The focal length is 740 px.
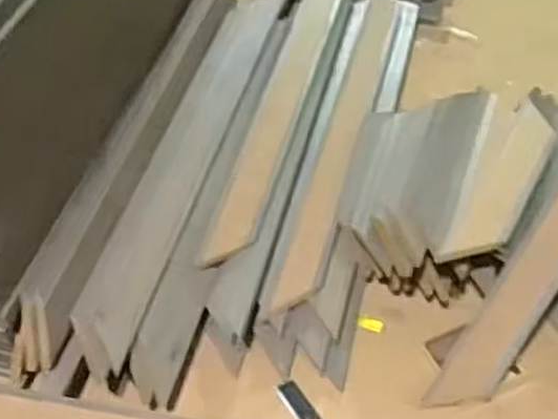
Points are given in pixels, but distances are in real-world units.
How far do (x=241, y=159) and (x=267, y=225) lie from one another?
0.082 m

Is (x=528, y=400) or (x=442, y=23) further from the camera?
(x=442, y=23)

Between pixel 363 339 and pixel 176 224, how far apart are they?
0.198 meters

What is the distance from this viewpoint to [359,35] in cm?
88.9

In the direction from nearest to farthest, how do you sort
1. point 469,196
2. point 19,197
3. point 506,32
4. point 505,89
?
point 19,197 → point 469,196 → point 505,89 → point 506,32

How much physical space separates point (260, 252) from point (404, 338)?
150 mm

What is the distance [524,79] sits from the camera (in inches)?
34.22

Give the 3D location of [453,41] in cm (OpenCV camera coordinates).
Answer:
(22.2, -21.3, 93.3)

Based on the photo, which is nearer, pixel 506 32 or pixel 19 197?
pixel 19 197

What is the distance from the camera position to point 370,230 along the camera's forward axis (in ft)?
2.113

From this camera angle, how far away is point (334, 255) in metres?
0.676

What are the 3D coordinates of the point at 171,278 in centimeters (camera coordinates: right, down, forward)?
(-9.4, 6.1, 64.6)

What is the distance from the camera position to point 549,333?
2.110 ft

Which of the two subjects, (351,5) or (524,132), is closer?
(524,132)

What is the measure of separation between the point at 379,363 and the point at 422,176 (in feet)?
0.560

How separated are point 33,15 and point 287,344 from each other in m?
0.334

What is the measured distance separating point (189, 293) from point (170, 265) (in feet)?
0.100

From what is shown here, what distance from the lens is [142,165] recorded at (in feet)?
2.311

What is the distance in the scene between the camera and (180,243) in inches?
26.26

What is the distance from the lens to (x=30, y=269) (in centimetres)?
60.0

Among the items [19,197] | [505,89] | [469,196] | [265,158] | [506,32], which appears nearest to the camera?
[19,197]

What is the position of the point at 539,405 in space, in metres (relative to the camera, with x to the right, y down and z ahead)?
(0.215, 0.161, 0.606)

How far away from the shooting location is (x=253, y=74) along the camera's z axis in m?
0.811
